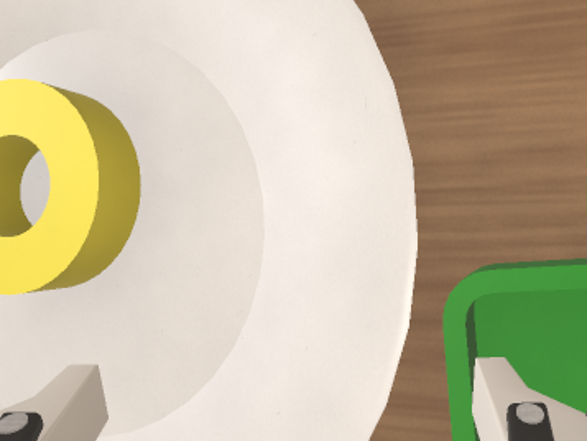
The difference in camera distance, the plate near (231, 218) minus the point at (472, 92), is 2.5 cm.
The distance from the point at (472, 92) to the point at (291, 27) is 5.5 cm.
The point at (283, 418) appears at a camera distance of 16.3 cm.
